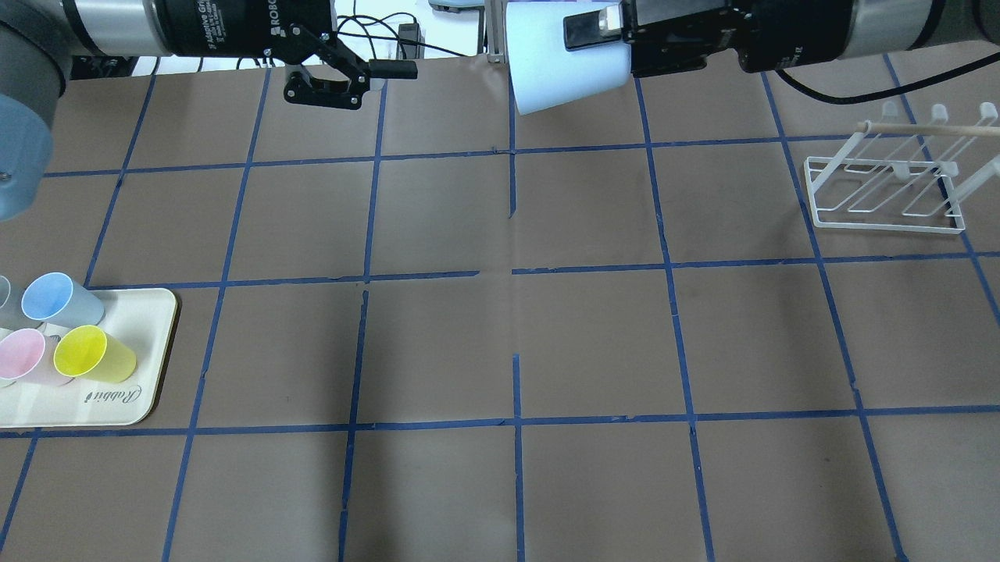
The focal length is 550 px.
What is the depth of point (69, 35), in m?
0.347
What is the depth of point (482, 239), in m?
0.910
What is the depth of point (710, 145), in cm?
96.0
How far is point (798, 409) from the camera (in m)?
0.773
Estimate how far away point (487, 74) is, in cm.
105.5
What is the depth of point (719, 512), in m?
0.721
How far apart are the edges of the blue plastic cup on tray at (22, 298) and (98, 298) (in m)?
0.093
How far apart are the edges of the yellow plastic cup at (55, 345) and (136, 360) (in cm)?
10.2
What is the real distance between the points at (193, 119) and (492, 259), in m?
0.664
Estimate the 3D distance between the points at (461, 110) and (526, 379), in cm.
53.1
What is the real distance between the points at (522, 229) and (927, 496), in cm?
67.3
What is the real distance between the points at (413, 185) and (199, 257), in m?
0.384
